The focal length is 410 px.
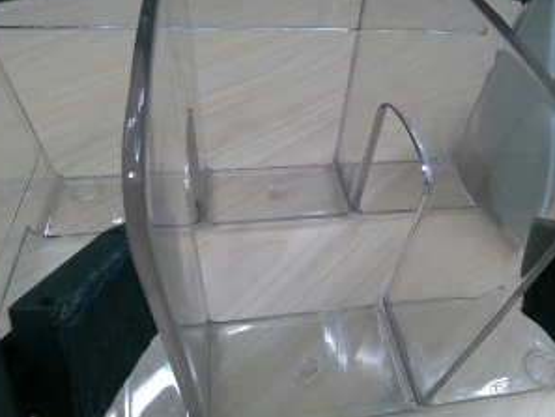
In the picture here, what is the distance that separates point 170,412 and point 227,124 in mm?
179

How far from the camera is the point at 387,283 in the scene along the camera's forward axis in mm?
194

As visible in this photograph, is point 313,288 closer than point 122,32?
Yes

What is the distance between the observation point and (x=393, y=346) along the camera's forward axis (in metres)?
0.172

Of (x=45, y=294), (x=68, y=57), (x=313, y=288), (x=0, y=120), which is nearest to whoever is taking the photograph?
(x=45, y=294)

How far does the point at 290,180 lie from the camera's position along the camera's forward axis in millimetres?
240

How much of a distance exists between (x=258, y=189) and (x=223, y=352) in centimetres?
9.5

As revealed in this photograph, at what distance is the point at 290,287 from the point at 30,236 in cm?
13.0

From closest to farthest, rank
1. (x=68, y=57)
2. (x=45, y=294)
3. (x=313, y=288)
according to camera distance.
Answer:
1. (x=45, y=294)
2. (x=313, y=288)
3. (x=68, y=57)

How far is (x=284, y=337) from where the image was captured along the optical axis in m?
0.174

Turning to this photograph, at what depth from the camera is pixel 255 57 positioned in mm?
337

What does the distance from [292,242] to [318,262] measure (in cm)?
1.8

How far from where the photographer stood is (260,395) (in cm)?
15.8

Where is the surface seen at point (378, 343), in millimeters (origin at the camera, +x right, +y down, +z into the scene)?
(44, 58, 173)

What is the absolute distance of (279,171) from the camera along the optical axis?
0.245 meters

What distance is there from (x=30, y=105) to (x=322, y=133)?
0.194m

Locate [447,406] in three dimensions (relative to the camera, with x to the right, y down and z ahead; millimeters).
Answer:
(68, 79, 156)

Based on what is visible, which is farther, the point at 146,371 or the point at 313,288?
the point at 313,288

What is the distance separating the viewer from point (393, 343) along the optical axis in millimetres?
173

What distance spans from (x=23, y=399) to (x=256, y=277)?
0.461 ft

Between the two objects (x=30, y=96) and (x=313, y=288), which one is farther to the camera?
(x=30, y=96)

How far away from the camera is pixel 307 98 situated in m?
0.299

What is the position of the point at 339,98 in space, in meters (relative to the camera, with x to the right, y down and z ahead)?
(0.047, -0.083, 0.301)
